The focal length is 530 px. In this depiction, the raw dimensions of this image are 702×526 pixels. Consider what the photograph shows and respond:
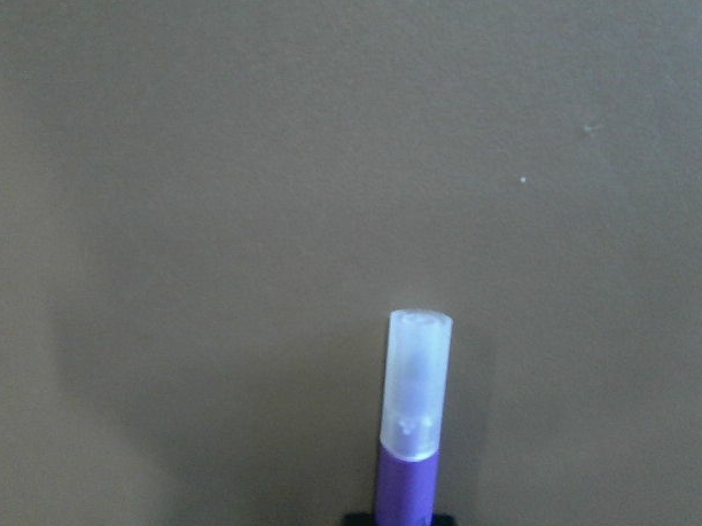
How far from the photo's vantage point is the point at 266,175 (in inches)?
5.30

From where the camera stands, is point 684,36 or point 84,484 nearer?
point 684,36

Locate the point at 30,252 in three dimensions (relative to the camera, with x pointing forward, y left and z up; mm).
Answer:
(141, 85, 3)

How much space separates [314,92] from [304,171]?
1.9 cm

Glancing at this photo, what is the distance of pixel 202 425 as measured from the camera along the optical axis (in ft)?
0.49

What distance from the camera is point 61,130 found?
0.13 meters

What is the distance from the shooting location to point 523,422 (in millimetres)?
146

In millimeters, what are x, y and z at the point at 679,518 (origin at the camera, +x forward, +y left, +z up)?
(150, -94, -73)

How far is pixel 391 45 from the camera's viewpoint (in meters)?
0.13

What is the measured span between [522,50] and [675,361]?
3.57 inches

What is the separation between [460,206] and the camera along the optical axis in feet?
0.44

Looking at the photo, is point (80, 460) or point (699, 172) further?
point (80, 460)

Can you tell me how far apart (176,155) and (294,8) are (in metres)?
0.05

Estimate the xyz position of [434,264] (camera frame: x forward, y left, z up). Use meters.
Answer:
(0.138, -0.022, 0.000)

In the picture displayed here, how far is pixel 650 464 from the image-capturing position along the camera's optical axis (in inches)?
5.80

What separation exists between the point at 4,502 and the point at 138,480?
0.04 m

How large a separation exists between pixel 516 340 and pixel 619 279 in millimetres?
31

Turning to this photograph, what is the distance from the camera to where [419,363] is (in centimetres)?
13.4

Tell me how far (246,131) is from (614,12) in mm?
92

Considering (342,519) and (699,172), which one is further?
(342,519)

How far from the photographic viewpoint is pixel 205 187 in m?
0.14
